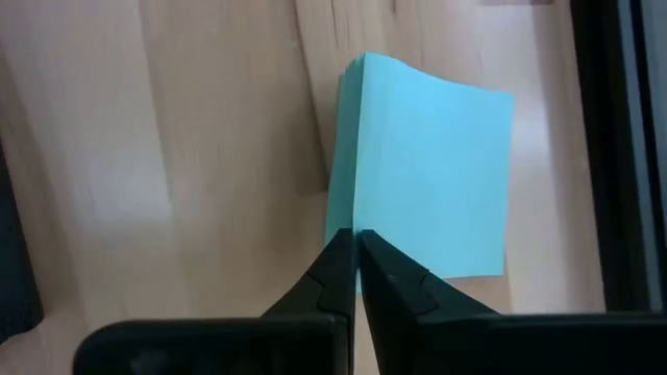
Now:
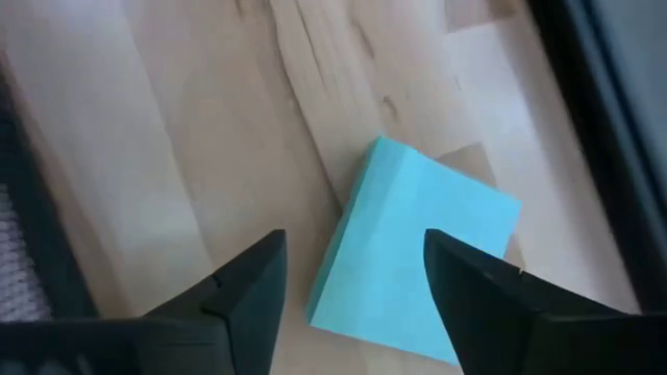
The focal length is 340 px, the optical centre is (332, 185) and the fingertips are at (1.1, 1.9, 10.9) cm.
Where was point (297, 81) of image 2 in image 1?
[306, 19]
